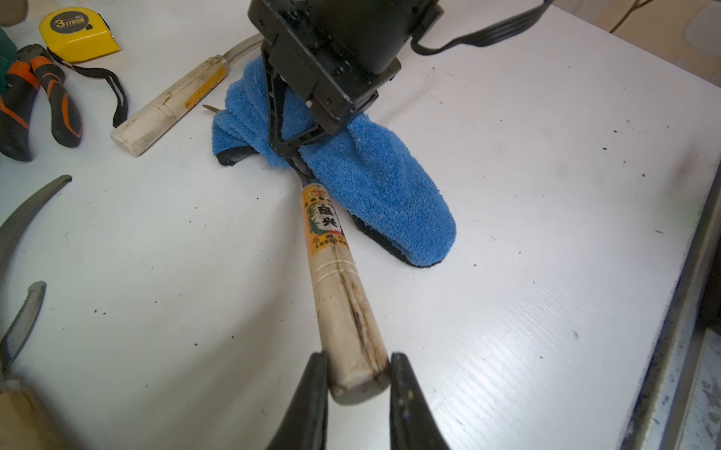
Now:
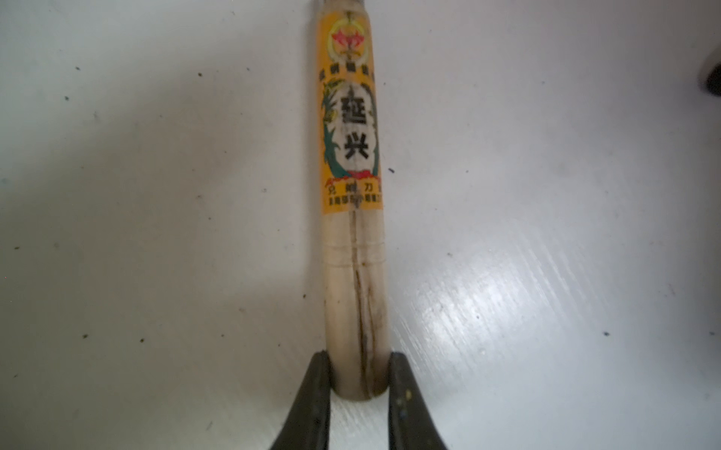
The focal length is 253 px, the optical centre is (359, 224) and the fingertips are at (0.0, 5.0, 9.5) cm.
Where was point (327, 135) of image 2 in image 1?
[311, 222]
